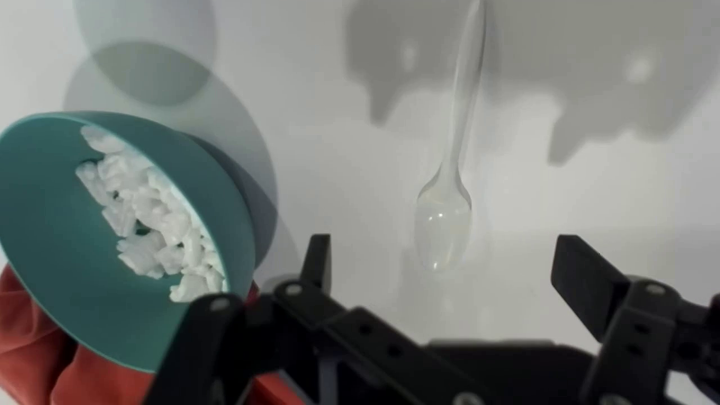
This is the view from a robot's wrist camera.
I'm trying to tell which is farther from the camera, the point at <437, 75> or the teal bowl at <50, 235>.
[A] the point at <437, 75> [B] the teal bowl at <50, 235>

B

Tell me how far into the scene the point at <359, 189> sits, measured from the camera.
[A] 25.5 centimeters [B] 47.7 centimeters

A

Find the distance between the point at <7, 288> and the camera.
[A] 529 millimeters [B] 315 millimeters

B

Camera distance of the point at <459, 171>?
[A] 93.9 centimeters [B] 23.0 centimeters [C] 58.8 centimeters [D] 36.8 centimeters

B

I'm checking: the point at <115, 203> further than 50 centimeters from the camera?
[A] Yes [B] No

B

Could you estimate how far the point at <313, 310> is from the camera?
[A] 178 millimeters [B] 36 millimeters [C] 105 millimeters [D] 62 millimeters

C

